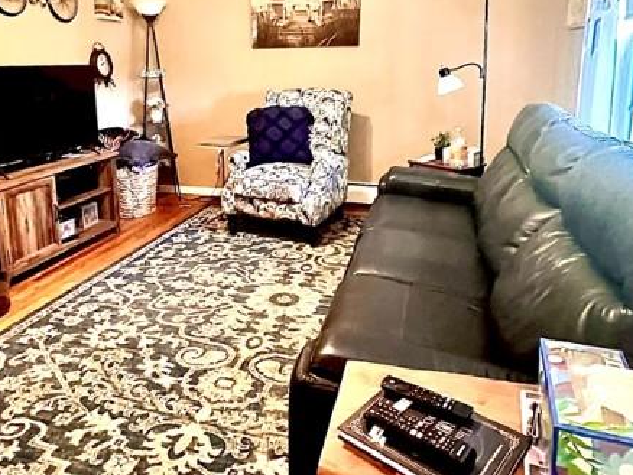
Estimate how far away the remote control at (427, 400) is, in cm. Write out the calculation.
Edges: (381, 383), (473, 418)
Physical span across the line of sight ≈ 18.6 cm
Apparent span = √((473 - 381)² + (418 - 383)²) = 98 px
Focal length ≈ 500 px
Depth = focal length · physical span / apparent span = 500 · 18.6 / 98 = 94.9 cm
